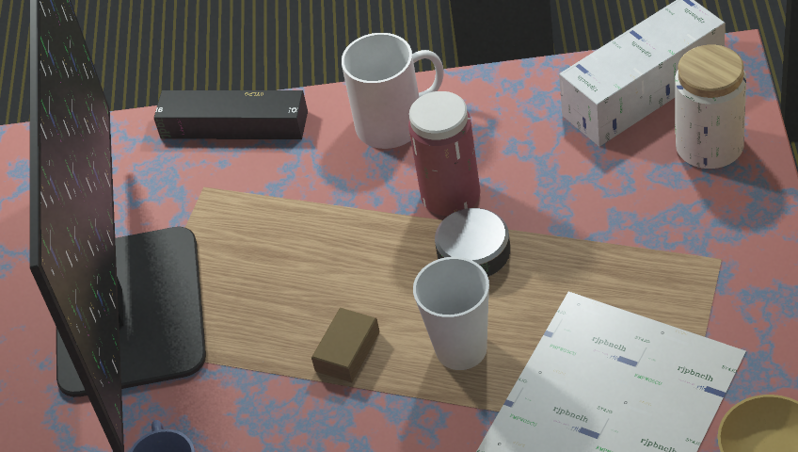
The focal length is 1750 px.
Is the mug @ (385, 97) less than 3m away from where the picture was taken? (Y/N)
Y

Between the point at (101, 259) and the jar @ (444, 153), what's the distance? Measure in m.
approx. 0.40m

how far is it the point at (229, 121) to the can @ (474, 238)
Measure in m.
approx. 0.37m

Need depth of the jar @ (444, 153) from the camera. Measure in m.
approx. 1.97m

